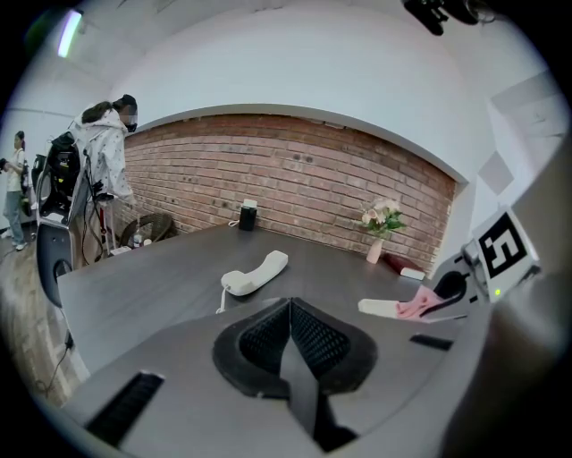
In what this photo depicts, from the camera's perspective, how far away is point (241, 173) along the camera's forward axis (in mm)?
753

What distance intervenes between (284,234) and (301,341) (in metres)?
0.689

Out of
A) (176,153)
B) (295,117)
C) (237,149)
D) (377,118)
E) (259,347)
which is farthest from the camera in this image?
(176,153)

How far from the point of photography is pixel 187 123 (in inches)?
28.84

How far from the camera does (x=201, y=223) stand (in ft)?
2.780

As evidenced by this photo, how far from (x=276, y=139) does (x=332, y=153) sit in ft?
1.088

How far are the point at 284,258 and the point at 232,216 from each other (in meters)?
0.581

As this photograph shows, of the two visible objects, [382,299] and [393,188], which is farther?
[393,188]

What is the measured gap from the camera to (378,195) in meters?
0.672

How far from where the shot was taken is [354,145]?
0.638m

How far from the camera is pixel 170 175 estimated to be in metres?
0.826

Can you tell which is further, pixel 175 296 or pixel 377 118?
pixel 377 118

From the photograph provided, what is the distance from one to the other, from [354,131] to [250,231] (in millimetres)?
812

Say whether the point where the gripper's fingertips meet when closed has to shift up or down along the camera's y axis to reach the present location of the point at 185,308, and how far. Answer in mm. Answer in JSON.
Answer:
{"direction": "down", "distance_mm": 76}

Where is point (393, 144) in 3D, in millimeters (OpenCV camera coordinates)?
(621, -509, 595)

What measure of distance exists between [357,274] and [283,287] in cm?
30.7

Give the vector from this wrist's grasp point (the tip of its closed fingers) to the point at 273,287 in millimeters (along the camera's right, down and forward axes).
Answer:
(-42, 79, 186)

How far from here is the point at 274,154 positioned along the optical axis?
70.9 cm

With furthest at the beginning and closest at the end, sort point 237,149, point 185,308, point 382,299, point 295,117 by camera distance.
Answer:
point 237,149 → point 295,117 → point 382,299 → point 185,308

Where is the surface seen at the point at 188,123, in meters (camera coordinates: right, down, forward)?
(-0.779, -0.825, 0.732)

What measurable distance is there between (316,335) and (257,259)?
14.10 inches

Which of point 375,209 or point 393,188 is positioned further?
point 393,188

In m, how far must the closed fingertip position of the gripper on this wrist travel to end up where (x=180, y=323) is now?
0.184

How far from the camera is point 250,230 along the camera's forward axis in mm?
688

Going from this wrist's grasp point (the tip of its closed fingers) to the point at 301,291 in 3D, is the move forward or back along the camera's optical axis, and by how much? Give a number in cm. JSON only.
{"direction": "forward", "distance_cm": 19.4}

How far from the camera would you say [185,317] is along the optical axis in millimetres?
156

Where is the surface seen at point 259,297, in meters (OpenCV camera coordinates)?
(-0.059, 0.137, 0.253)
